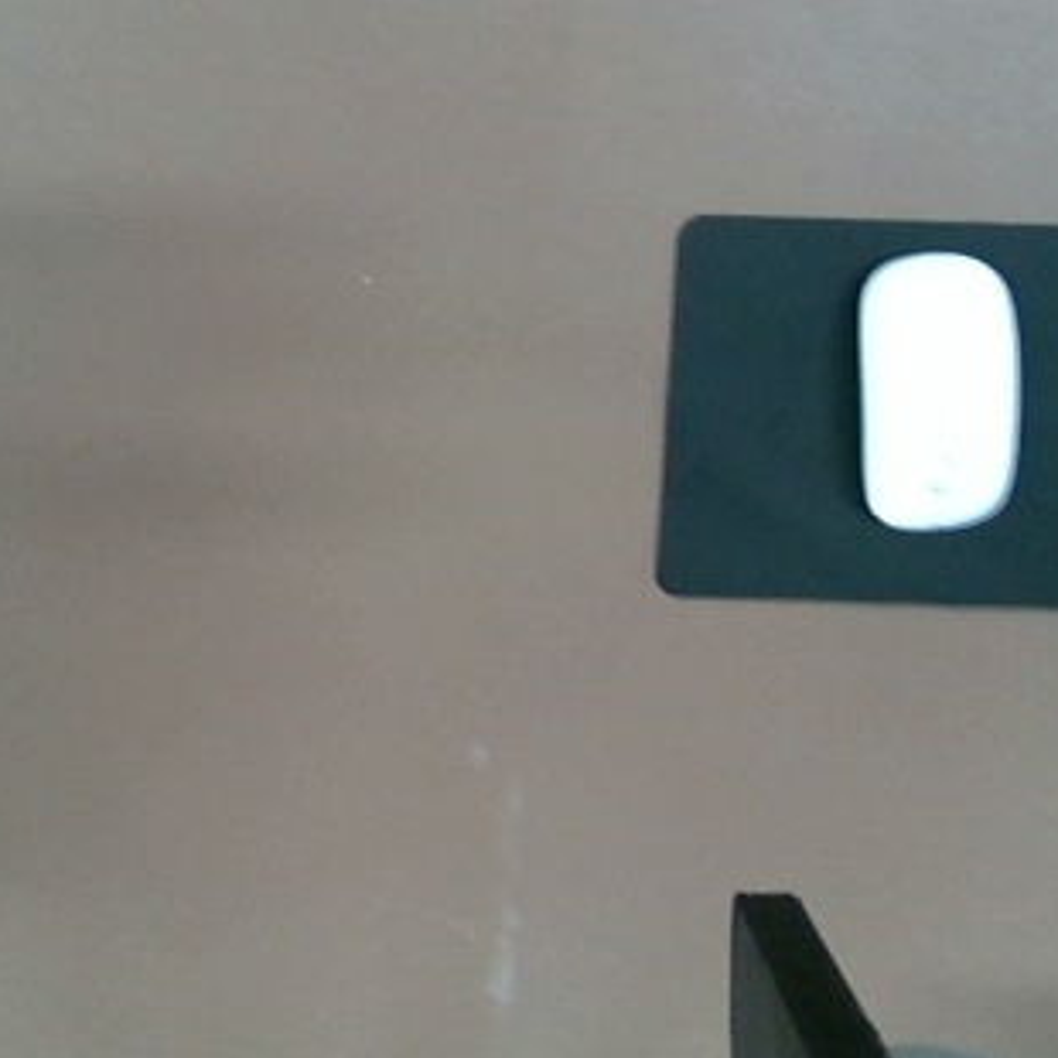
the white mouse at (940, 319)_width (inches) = 2.4
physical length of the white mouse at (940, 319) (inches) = 4.5
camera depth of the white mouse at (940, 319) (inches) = 20.3
